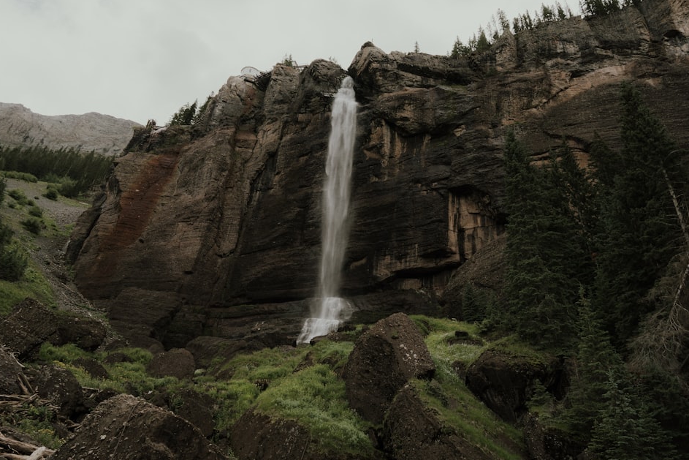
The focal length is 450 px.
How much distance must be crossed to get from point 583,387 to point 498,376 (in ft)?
9.86

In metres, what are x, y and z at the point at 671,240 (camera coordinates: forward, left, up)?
(16.14, -11.92, -0.40)

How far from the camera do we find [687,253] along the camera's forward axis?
14.3 m

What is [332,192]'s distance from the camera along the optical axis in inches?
1658

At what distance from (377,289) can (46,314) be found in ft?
79.4

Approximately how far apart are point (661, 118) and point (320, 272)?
29.5 m

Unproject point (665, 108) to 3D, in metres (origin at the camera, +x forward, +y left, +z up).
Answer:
(34.62, -25.12, 9.48)

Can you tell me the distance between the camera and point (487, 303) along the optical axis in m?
26.9

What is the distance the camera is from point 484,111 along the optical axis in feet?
134

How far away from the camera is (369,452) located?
11.9 metres

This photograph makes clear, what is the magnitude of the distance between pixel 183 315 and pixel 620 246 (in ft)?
110

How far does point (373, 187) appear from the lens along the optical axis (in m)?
40.7

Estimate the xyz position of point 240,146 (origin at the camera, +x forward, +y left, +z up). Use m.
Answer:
(51.30, 11.99, 9.56)

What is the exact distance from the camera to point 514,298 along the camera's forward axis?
21.0 metres

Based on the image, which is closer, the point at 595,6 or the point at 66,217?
the point at 595,6

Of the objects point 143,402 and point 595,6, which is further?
point 595,6

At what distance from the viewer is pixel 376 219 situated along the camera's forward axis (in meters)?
39.0

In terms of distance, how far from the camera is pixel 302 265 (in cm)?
3945

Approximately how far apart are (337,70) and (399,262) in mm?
26933

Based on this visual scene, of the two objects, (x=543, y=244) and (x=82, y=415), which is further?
(x=543, y=244)

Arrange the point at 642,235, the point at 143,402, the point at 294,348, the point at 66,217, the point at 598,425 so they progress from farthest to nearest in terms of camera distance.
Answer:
the point at 66,217 → the point at 294,348 → the point at 642,235 → the point at 598,425 → the point at 143,402

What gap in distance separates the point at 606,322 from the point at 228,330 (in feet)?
96.7

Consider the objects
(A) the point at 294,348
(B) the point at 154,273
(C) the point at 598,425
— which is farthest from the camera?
(B) the point at 154,273
